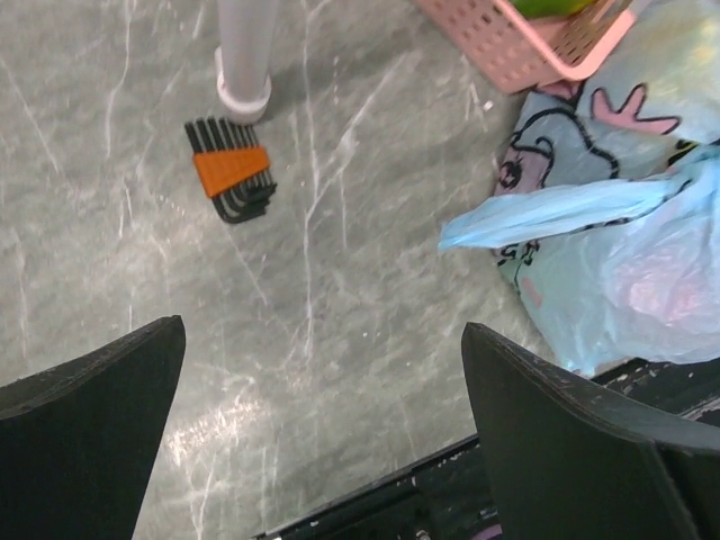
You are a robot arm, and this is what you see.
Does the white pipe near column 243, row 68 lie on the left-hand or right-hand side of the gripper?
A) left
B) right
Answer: A
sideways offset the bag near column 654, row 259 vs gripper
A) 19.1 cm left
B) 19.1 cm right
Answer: B
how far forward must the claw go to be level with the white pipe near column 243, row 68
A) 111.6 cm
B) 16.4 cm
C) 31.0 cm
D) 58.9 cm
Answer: B
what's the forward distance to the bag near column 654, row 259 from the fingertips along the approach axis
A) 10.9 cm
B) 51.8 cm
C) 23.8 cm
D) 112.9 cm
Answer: A
